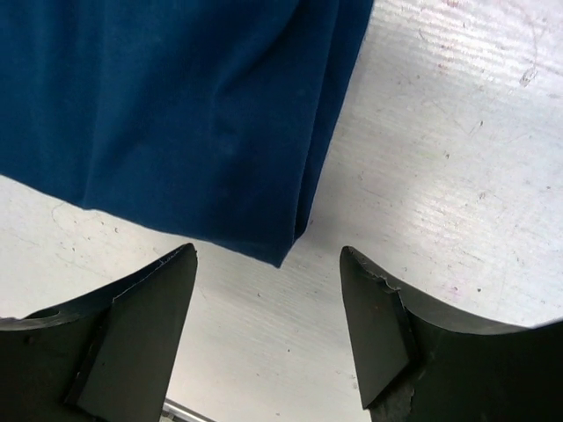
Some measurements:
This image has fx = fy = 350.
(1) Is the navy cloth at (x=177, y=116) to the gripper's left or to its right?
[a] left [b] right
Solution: [a] left
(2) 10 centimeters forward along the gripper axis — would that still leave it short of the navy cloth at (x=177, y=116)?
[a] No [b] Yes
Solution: [a] No
